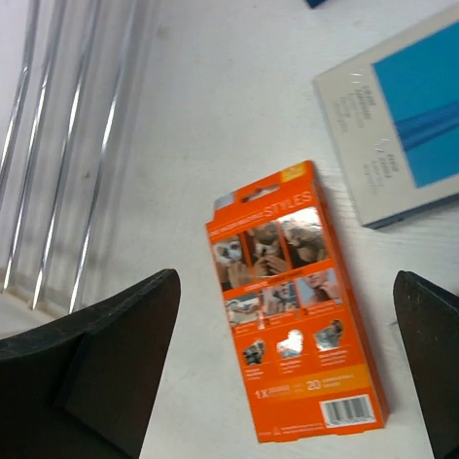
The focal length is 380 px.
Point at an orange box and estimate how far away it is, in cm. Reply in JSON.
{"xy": [294, 328], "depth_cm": 27.2}
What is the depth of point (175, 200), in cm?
36.2
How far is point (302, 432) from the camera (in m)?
0.266
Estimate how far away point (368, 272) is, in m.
0.280
